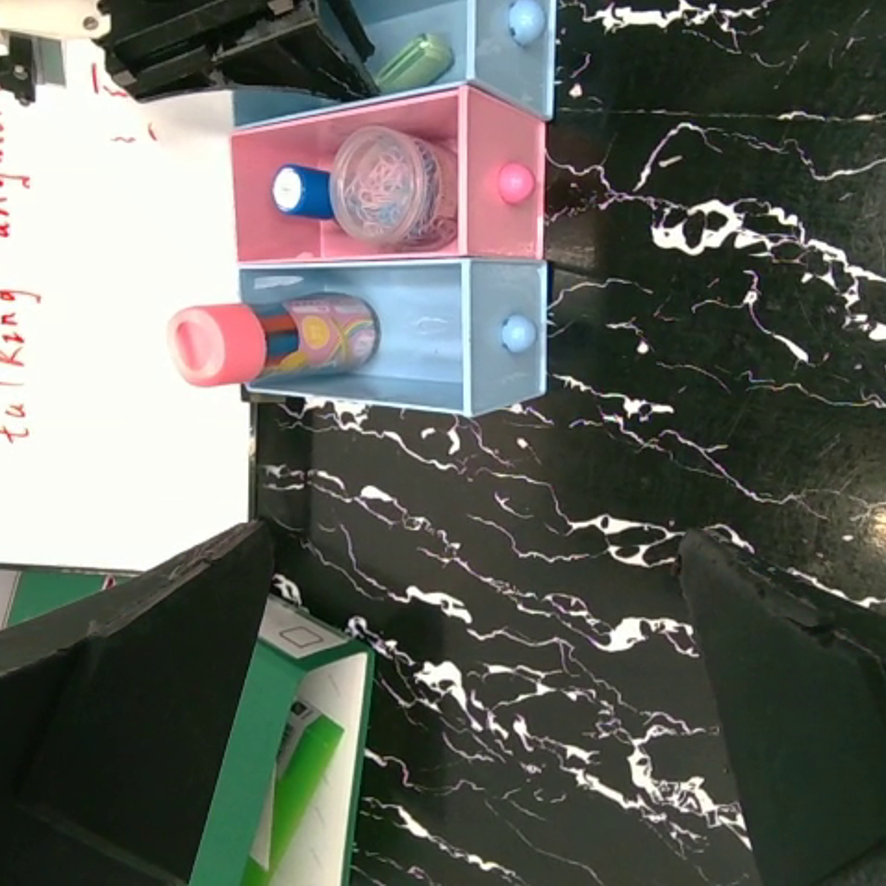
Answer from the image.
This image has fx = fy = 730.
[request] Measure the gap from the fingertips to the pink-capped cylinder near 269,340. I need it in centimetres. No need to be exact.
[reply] ~27cm
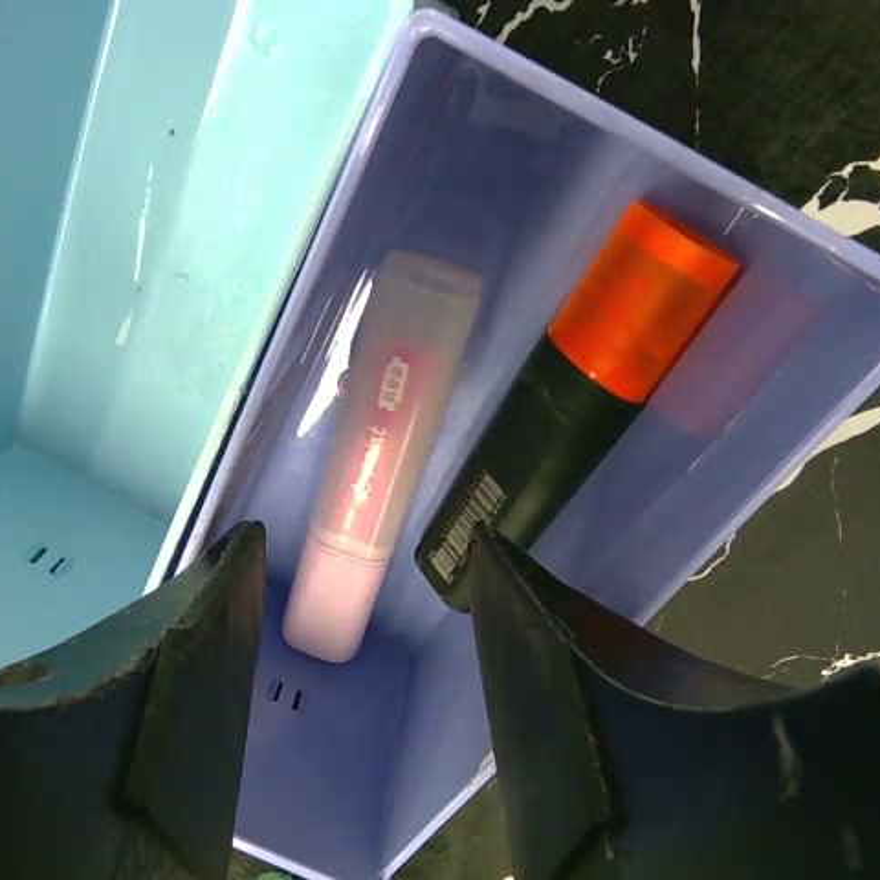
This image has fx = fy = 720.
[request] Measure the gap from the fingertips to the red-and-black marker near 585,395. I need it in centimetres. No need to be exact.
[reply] ~6cm
